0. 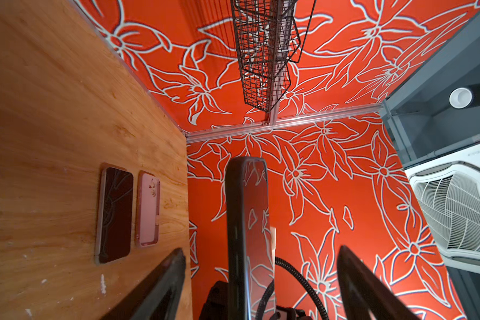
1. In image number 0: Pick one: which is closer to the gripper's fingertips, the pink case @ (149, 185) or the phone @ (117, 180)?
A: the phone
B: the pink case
A
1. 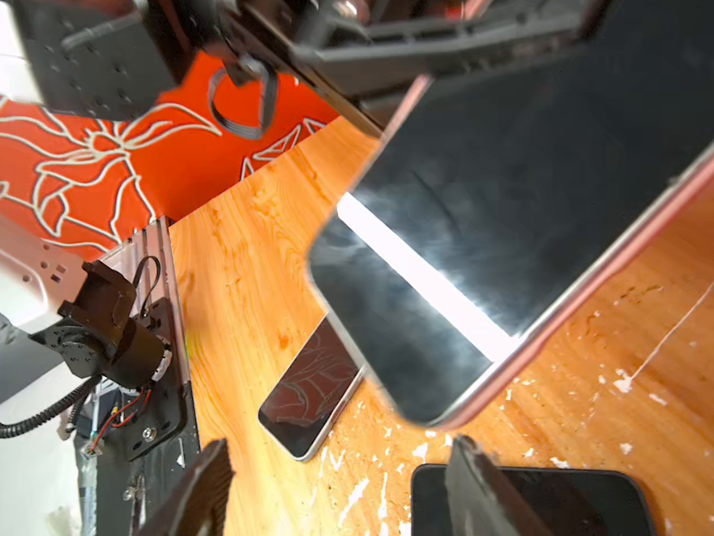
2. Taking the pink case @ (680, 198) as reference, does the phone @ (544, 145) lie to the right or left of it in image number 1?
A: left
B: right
A
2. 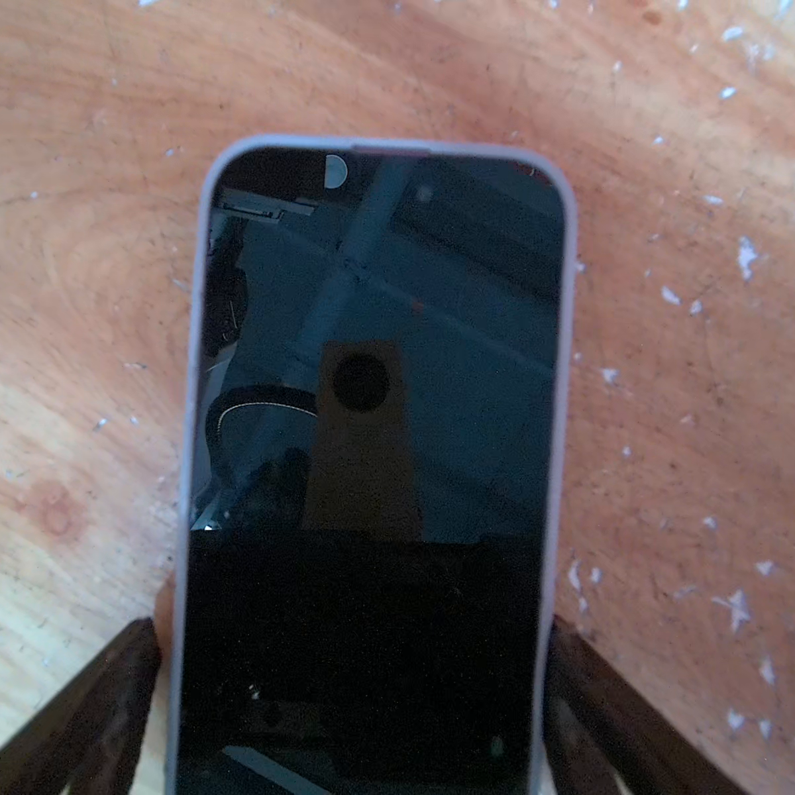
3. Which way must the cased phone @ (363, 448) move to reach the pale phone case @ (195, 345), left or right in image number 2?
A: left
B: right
A
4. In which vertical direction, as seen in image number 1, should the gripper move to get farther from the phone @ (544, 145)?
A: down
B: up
A
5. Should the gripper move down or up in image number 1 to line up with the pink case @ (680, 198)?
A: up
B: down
A
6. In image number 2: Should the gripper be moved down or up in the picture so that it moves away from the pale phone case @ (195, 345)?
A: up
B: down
B
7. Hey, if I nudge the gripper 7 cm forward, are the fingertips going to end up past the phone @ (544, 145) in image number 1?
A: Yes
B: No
A
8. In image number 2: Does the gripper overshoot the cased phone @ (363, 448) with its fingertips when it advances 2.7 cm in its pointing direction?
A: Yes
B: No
A
